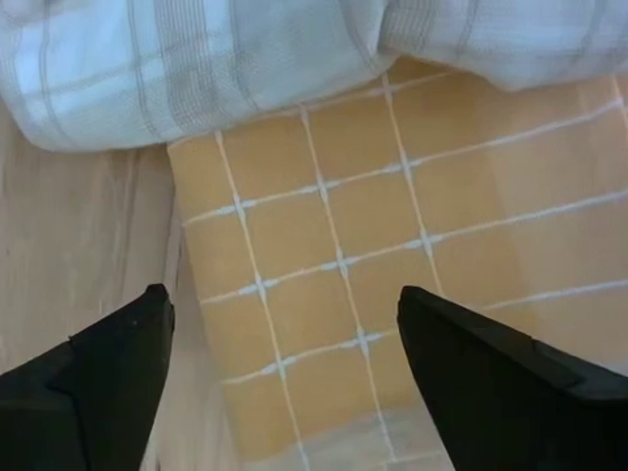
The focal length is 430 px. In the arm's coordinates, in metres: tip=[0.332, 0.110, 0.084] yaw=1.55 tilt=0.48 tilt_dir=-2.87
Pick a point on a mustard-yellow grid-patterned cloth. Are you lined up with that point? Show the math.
Mustard-yellow grid-patterned cloth: pixel (394, 236)
Going straight down, the gripper lands at: (309, 298)
Gap right in the image ~ 0.034 m
Gap up in the image ~ 0.025 m
Image right, in the arm's axes = (cos(yaw), sin(yaw)) = (cos(1.55), sin(1.55)) = (0.021, 1.000)
Image up, in the arm's axes = (-sin(yaw), cos(yaw)) = (-1.000, 0.021)
Move = gap right * image right + gap up * image up = 0.034 * (0.021, 1.000) + 0.025 * (-1.000, 0.021) = (-0.024, 0.035) m
Goal = tip + move = (0.332, 0.110) + (-0.024, 0.035) = (0.308, 0.145) m
Distance to move = sqrt((-0.024)**2 + 0.035**2) = 0.042 m
Lined up (within 0.02 m)? 0.042 >= 0.02, so no
